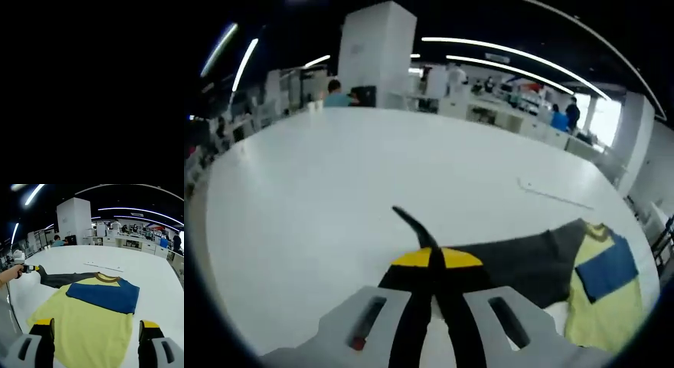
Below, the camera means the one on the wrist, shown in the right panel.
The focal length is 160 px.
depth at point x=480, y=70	509.1 cm
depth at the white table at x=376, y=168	36.7 cm
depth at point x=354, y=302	4.9 cm
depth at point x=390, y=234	22.3 cm
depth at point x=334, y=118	81.2 cm
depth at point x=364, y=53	168.1 cm
